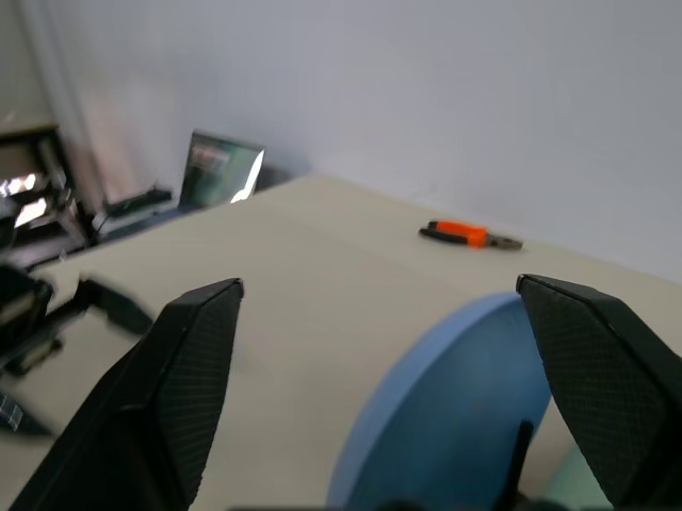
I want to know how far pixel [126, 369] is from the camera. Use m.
0.064 m

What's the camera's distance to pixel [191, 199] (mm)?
1101 mm

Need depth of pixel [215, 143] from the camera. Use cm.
103.6 cm

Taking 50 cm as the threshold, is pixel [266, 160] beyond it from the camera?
Yep

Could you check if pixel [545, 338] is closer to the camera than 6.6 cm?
Nope

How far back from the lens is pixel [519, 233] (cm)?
64.2 cm

